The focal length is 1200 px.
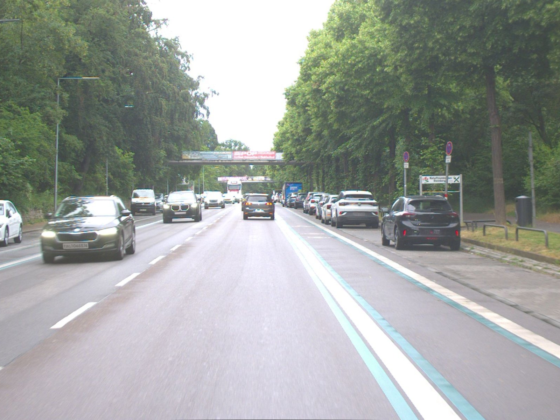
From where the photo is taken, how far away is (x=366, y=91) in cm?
5668

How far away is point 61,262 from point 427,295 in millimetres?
11698

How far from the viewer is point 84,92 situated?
77.3 metres

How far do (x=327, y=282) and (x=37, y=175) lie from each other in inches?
1679

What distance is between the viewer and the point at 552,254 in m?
25.4

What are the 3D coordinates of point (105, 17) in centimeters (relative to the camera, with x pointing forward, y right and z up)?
(7972, -1162, 1272)

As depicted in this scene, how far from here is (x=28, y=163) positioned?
5326cm

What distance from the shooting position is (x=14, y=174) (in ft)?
173

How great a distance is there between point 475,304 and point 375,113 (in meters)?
46.2

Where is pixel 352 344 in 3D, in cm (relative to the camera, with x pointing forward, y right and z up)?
(1229, 75, -137)

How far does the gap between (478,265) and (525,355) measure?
1460cm

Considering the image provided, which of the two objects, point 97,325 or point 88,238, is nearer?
point 97,325

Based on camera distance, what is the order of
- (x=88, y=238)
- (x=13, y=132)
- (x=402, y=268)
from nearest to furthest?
(x=402, y=268), (x=88, y=238), (x=13, y=132)

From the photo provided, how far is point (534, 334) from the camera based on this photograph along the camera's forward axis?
13.3 m

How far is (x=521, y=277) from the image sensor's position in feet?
72.2

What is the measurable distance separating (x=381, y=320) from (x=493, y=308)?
91.0 inches

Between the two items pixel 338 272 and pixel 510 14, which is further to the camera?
pixel 510 14

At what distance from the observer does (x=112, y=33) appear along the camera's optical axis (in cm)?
7697

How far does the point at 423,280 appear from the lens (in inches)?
841

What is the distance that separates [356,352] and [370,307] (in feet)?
14.8

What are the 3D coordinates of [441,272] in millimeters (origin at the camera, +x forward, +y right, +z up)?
(23301, 3137, -1210)

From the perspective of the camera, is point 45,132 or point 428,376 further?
point 45,132

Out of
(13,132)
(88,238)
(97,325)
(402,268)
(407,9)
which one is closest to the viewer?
(97,325)
